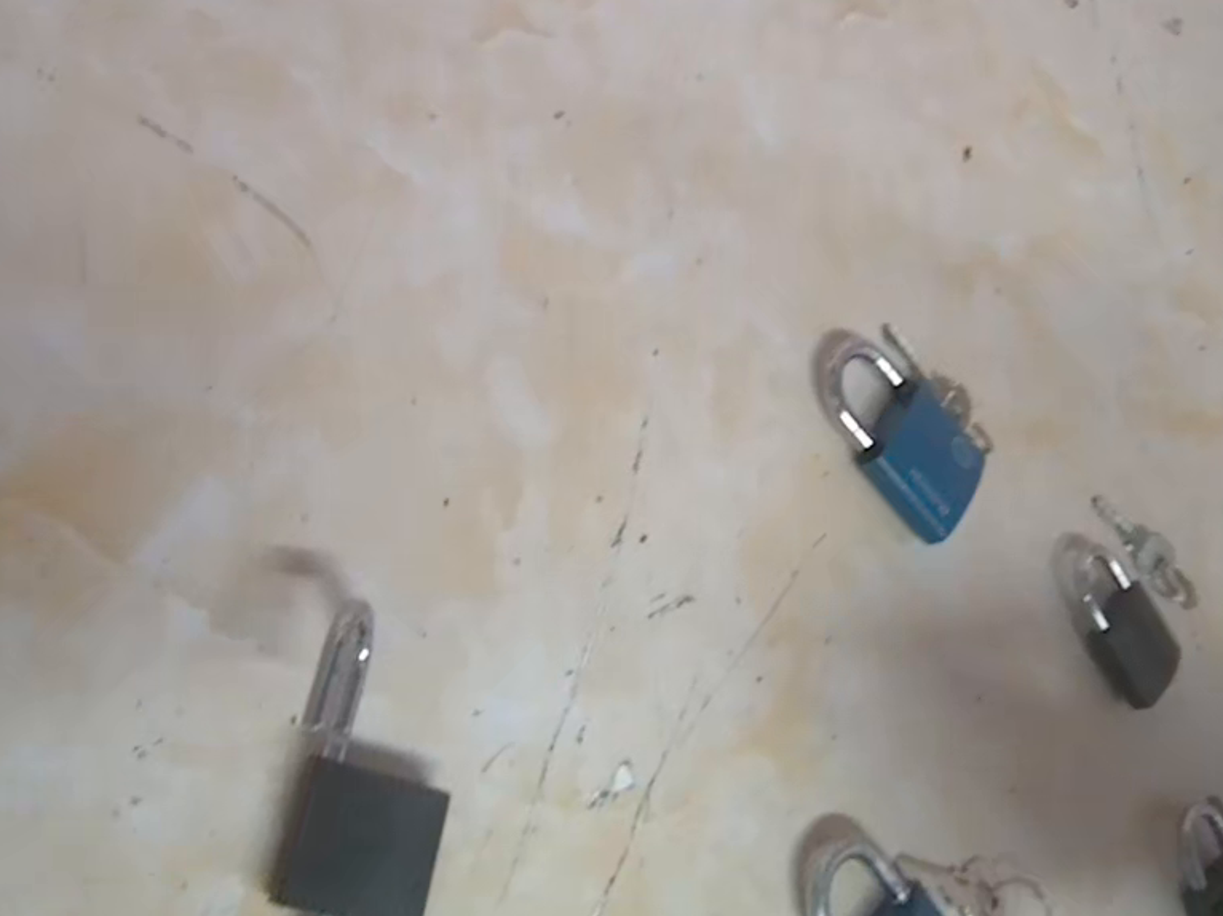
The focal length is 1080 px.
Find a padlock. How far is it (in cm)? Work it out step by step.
Position in the image: (922, 447)
Edge pixels: (835, 340), (972, 499)
Apparent span = √((972 - 835)² + (499 - 340)²) = 210 px
Actual span ≈ 6.4 cm
Depth = focal length × actual span / apparent span = 1080 × 6.4 / 210 = 32.9 cm
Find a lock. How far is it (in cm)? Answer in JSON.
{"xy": [1135, 647], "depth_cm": 37.1}
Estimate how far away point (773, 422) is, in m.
0.327
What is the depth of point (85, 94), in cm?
24.7
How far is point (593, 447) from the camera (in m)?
0.292
